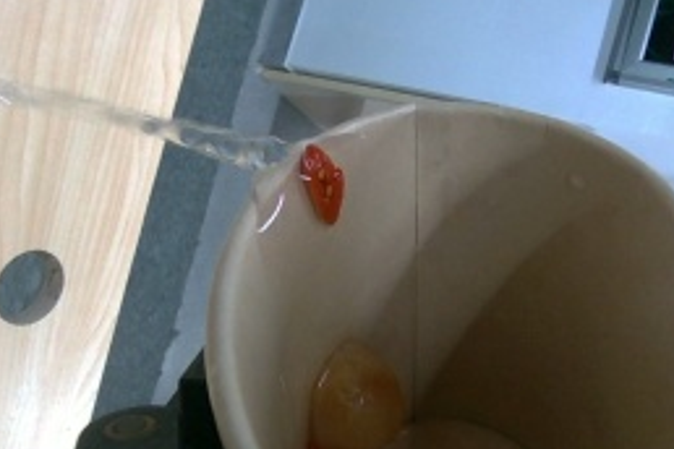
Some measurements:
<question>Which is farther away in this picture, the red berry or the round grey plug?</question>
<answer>the round grey plug</answer>
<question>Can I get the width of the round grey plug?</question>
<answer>4.6 centimeters</answer>
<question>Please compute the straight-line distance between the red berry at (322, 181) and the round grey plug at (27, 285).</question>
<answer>34.6 centimeters</answer>
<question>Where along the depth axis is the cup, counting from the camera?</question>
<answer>10.2 centimeters</answer>
